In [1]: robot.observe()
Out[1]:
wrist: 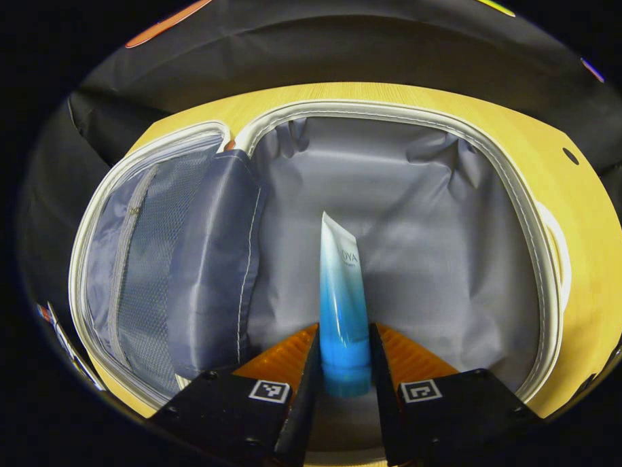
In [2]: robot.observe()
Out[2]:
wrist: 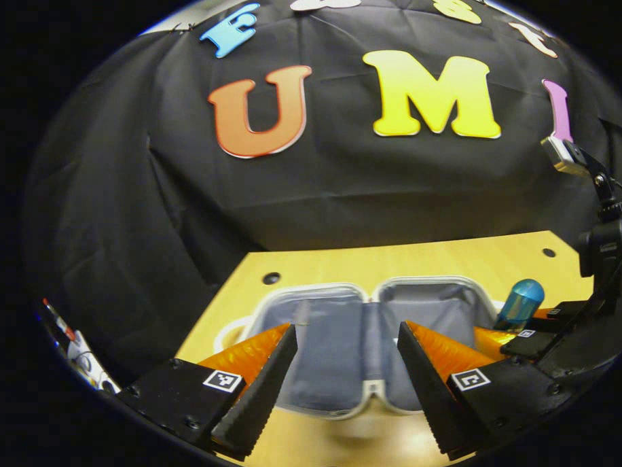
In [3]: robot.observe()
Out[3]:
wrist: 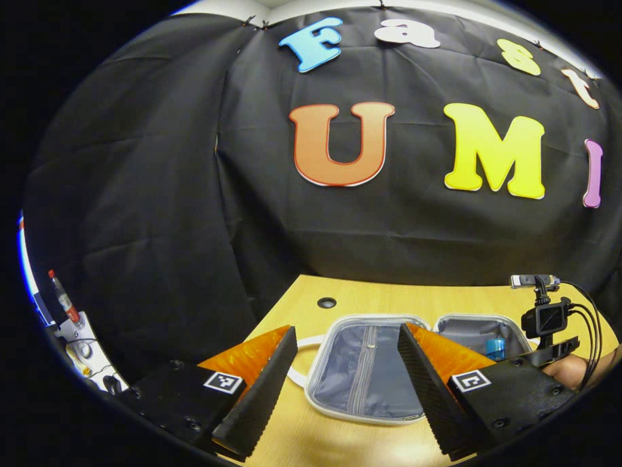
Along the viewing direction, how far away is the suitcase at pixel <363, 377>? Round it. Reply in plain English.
Close to 11 inches.
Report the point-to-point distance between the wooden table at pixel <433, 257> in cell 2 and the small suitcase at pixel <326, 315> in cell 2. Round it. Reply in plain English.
Roughly 14 inches in a straight line.
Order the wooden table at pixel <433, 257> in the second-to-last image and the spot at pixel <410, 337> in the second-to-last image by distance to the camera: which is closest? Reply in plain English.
Pretty sure it's the spot at pixel <410, 337> in the second-to-last image.
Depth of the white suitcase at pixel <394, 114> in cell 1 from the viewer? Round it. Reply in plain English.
6 inches or so.
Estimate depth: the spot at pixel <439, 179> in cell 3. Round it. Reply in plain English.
About 18 inches from the camera.
